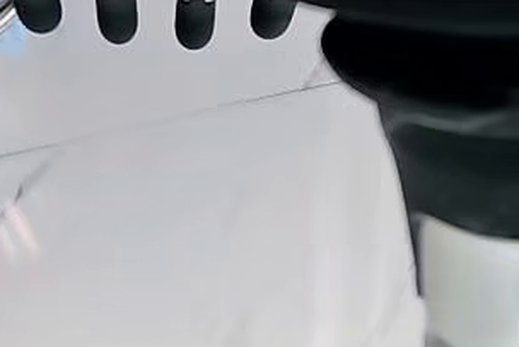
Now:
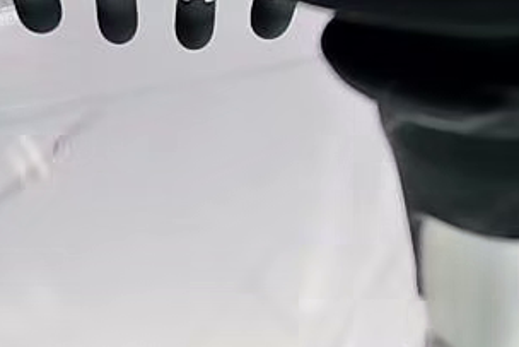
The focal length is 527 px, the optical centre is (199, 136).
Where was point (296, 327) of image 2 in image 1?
out of view
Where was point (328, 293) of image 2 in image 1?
out of view
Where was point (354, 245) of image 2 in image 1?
[353, 295]
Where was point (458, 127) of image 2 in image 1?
on the gripper
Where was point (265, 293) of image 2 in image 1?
out of view
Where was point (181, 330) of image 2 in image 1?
out of view
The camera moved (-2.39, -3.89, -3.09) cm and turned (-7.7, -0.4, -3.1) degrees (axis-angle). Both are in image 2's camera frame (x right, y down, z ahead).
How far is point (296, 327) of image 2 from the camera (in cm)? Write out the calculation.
In image 1: out of view, so can't triangulate
Depth ≈ 105.9 cm
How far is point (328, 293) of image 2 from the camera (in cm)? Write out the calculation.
In image 1: out of view, so can't triangulate
Depth ≈ 106.2 cm
